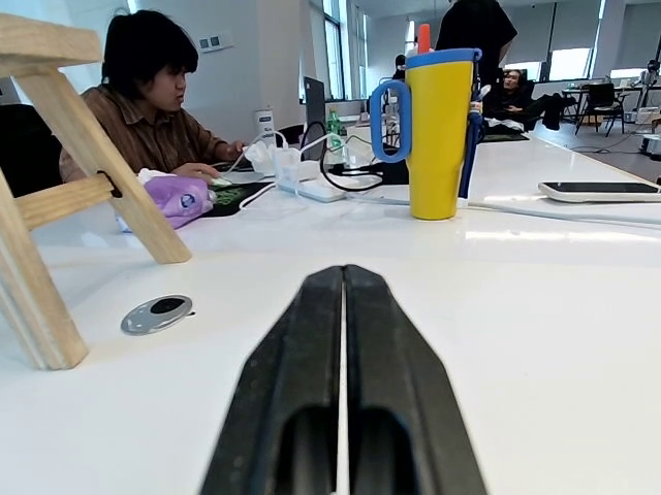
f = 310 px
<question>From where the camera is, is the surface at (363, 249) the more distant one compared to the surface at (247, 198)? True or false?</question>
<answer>False</answer>
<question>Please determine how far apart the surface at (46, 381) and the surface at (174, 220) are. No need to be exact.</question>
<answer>The straight-line distance between the surface at (46, 381) and the surface at (174, 220) is 0.35 m.</answer>
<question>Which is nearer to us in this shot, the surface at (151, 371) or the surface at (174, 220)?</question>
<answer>When the surface at (151, 371) and the surface at (174, 220) are compared by distance to the camera, the closer is the surface at (151, 371).</answer>
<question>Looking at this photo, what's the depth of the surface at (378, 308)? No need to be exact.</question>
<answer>The surface at (378, 308) sits 0.07 m from the camera.</answer>
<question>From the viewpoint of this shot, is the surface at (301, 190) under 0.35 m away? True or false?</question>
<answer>False</answer>
